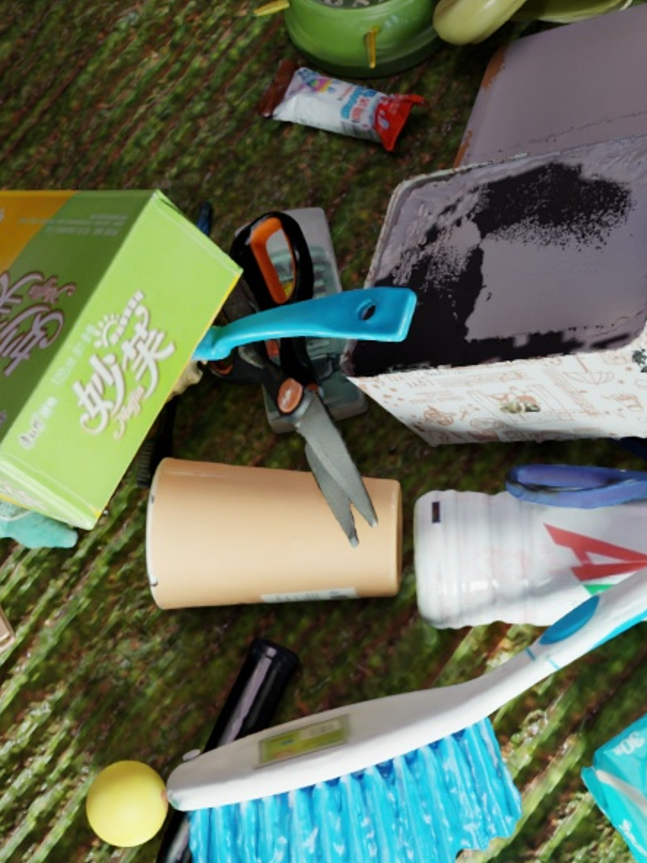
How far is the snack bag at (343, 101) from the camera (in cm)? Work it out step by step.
Edge pixels: (268, 89), (405, 126)
True size across the view ≈ 8.7 cm
Size in the image = √((405 - 268)² + (126 - 89)²) = 142 px
Focal length ≈ 1340 px
Depth = focal length × true size / size in the image = 1340 × 8.7 / 142 = 82.1 cm
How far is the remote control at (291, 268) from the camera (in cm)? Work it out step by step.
Edge pixels: (290, 209), (335, 419)
True size across the view ≈ 12.3 cm
Size in the image = √((335 - 290)² + (419 - 209)²) = 215 px
Depth = focal length × true size / size in the image = 1340 × 12.3 / 215 = 76.7 cm
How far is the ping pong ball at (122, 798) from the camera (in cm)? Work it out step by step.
Edge pixels: (128, 759), (128, 848)
True size across the view ≈ 4.3 cm
Size in the image = 848 - 759 = 89 px
Depth = focal length × true size / size in the image = 1340 × 4.3 / 89 = 64.7 cm
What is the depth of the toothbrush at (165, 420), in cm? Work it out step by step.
Edge pixels: (211, 201), (145, 488)
True size across the view ≈ 17.2 cm
Size in the image = √((211 - 145)² + (488 - 201)²) = 294 px
Depth = focal length × true size / size in the image = 1340 × 17.2 / 294 = 78.4 cm
